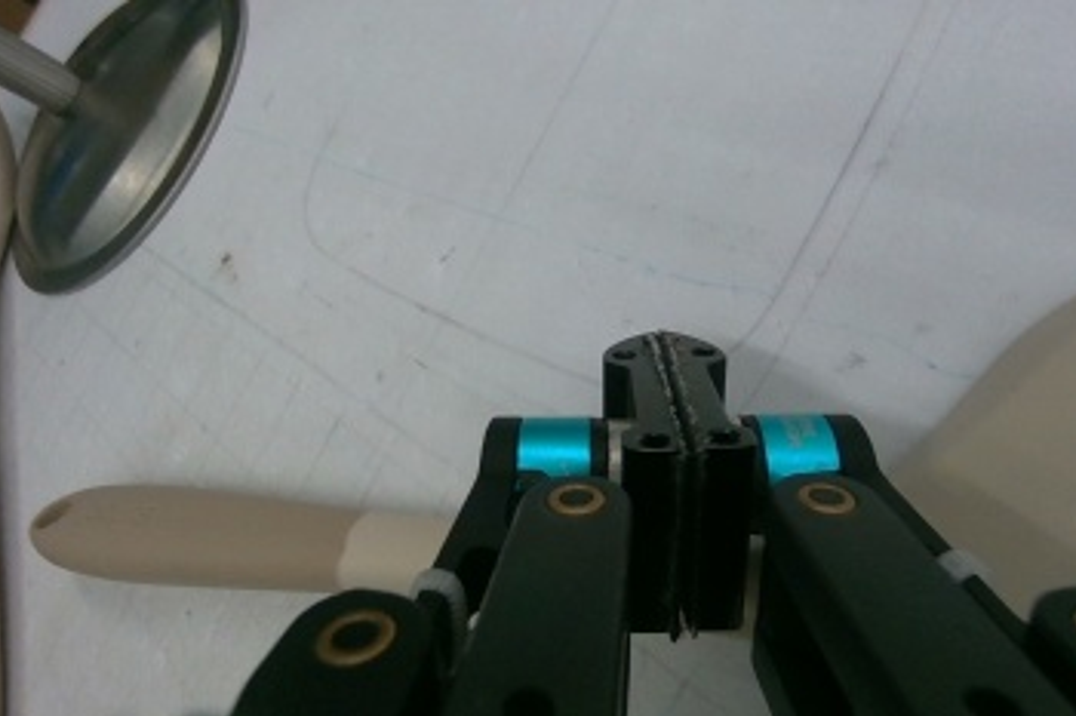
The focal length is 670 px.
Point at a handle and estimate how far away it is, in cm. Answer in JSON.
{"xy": [185, 536], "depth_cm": 14.4}
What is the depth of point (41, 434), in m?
0.224
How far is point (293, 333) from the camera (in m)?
0.173
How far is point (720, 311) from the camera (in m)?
0.116
